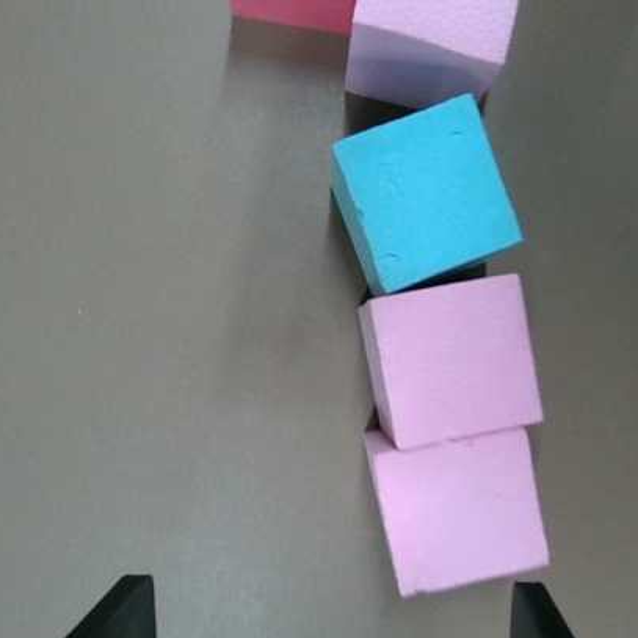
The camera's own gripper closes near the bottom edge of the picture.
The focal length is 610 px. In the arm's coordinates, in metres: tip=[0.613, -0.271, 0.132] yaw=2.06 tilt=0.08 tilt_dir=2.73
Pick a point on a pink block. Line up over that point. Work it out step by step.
Pink block: at (458, 500)
Where the gripper would land: (334, 498)
Gap right in the image ≈ 0.050 m
Gap up in the image ≈ 0.011 m
Image right, in the arm's axes = (cos(yaw), sin(yaw)) = (cos(2.06), sin(2.06)) = (-0.470, 0.883)
Image up, in the arm's axes = (-sin(yaw), cos(yaw)) = (-0.883, -0.470)
Move = gap right × image right + gap up × image up = 0.050 × (-0.470, 0.883) + 0.011 × (-0.883, -0.470) = (-0.033, 0.039) m
Target = tip + move = (0.613, -0.271) + (-0.033, 0.039) = (0.580, -0.232) m
Distance to move = √((-0.033)² + 0.039²) = 0.051 m
Lined up to begin with (within 0.02 m)? 0.051 ≥ 0.02, so no
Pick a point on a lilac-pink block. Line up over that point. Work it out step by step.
Lilac-pink block: at (420, 54)
Where the gripper would land: (334, 498)
Gap right in the image ≈ 0.038 m
Gap up in the image ≈ 0.188 m
Image right, in the arm's axes = (cos(yaw), sin(yaw)) = (cos(2.06), sin(2.06)) = (-0.470, 0.883)
Image up, in the arm's axes = (-sin(yaw), cos(yaw)) = (-0.883, -0.470)
Move = gap right × image right + gap up × image up = 0.038 × (-0.470, 0.883) + 0.188 × (-0.883, -0.470) = (-0.184, -0.055) m
Target = tip + move = (0.613, -0.271) + (-0.184, -0.055) = (0.429, -0.326) m
Distance to move = √((-0.184)² + (-0.055)²) = 0.192 m
Lined up to begin with (within 0.02 m)? 0.192 ≥ 0.02, so no
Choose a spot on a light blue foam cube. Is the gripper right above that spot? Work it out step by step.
Light blue foam cube: at (417, 181)
Where the gripper would land: (334, 498)
Gap right in the image ≈ 0.035 m
Gap up in the image ≈ 0.136 m
Image right, in the arm's axes = (cos(yaw), sin(yaw)) = (cos(2.06), sin(2.06)) = (-0.470, 0.883)
Image up, in the arm's axes = (-sin(yaw), cos(yaw)) = (-0.883, -0.470)
Move = gap right × image right + gap up × image up = 0.035 × (-0.470, 0.883) + 0.136 × (-0.883, -0.470) = (-0.137, -0.033) m
Target = tip + move = (0.613, -0.271) + (-0.137, -0.033) = (0.476, -0.304) m
Distance to move = √((-0.137)² + (-0.033)²) = 0.141 m
Lined up (within 0.02 m)? 0.141 ≥ 0.02, so no
